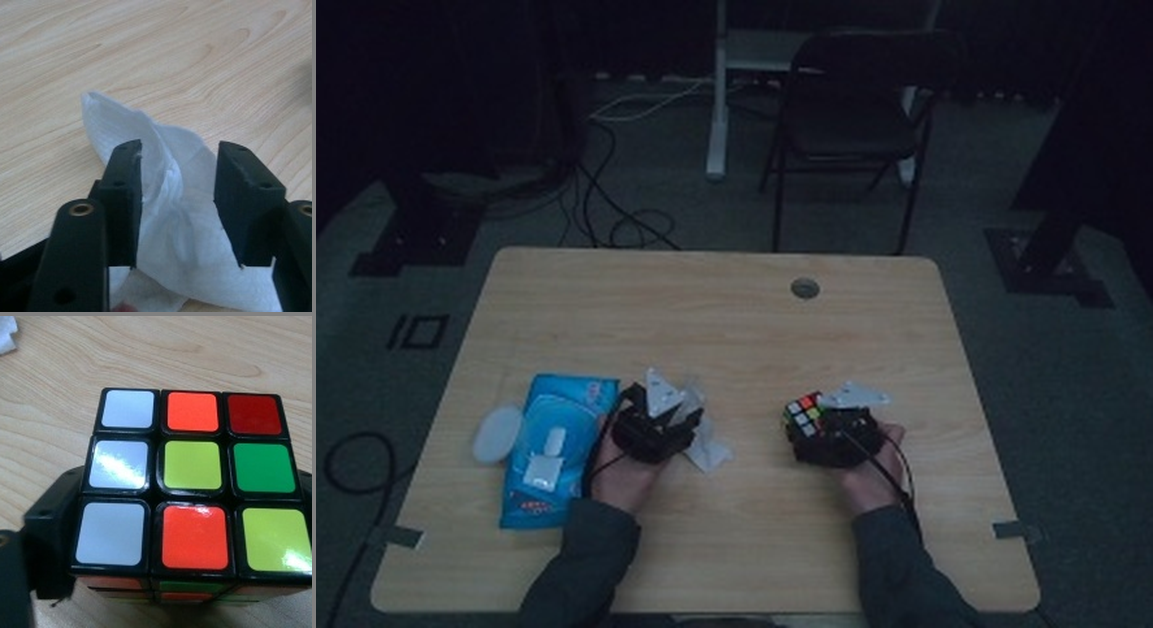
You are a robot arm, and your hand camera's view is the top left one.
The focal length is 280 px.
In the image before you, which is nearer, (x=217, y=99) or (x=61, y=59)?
(x=217, y=99)

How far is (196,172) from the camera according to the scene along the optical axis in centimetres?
16.4

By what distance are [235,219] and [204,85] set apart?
14.3cm

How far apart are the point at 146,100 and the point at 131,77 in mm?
28

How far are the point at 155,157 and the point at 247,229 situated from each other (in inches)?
3.46

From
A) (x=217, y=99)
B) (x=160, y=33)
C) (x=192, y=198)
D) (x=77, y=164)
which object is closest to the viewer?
(x=192, y=198)

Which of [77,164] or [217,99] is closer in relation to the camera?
[77,164]

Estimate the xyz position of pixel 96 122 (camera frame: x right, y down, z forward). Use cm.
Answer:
(-3.7, -2.1, 17.6)

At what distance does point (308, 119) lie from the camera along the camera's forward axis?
0.618 ft

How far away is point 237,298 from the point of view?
0.12m

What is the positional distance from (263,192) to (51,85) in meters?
0.19

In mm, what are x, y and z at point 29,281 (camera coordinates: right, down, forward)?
(-29, 29, 64)

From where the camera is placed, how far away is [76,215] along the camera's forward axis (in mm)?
70

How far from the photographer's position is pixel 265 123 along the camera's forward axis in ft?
0.61

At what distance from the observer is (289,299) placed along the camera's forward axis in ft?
0.22

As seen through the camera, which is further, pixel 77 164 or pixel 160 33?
pixel 160 33

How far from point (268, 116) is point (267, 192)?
13.1 centimetres

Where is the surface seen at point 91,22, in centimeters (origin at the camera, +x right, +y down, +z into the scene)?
(-6.0, -12.5, 26.3)

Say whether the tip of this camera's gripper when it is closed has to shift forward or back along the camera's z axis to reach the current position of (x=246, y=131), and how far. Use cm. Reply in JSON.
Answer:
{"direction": "forward", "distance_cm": 7.0}

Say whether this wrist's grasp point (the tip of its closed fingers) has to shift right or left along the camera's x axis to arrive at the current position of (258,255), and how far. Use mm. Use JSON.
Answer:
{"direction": "right", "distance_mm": 20}

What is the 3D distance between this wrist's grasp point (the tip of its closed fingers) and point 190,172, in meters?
0.05

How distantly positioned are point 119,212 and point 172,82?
6.10 inches

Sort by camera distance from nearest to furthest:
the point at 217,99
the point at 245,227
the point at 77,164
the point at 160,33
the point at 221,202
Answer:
1. the point at 245,227
2. the point at 221,202
3. the point at 77,164
4. the point at 217,99
5. the point at 160,33

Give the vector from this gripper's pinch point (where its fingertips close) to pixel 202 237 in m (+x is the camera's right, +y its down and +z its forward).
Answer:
(0.012, 0.030, 0.016)

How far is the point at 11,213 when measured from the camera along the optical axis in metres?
0.15

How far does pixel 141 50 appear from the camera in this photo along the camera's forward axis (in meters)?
0.24

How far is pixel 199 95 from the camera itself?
0.20 meters
